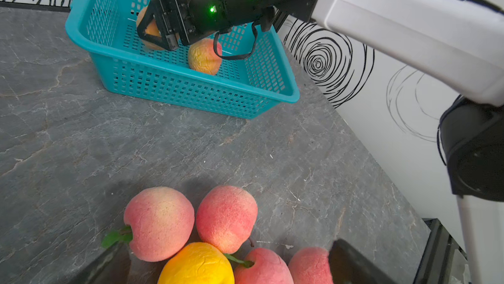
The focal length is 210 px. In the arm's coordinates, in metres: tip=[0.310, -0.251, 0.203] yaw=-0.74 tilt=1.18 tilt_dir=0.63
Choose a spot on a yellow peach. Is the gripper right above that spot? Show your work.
Yellow peach: at (194, 279)
Spot straight below the gripper: (160, 280)
Gap right in the picture: about 0.027 m
Gap up in the picture: about 0.002 m
Picture right, in the arm's axes = (cos(yaw), sin(yaw)) = (cos(-0.74), sin(-0.74)) = (0.738, -0.674)
Picture up, in the arm's axes = (-sin(yaw), cos(yaw)) = (0.674, 0.738)
Move = gap right * picture right + gap up * picture up = 0.027 * (0.738, -0.674) + 0.002 * (0.674, 0.738) = (0.021, -0.017) m
New position = tip + move = (0.310, -0.251) + (0.021, -0.017) = (0.331, -0.268) m
Length of the move = sqrt(0.021^2 + (-0.017)^2) = 0.027 m
Lined up (within 0.02 m)? 0.027 >= 0.02, so no
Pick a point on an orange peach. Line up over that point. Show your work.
Orange peach: at (152, 32)
Spot straight below the gripper: (160, 280)
Gap right in the picture: about -0.080 m
Gap up in the picture: about 0.307 m
Picture right, in the arm's axes = (cos(yaw), sin(yaw)) = (cos(-0.74), sin(-0.74)) = (0.738, -0.674)
Picture up, in the arm's axes = (-sin(yaw), cos(yaw)) = (0.674, 0.738)
Move = gap right * picture right + gap up * picture up = -0.080 * (0.738, -0.674) + 0.307 * (0.674, 0.738) = (0.148, 0.280) m
New position = tip + move = (0.310, -0.251) + (0.148, 0.280) = (0.458, 0.029) m
Length of the move = sqrt(0.148^2 + 0.280^2) = 0.317 m
Already lined up (within 0.02 m)? 0.317 >= 0.02, so no
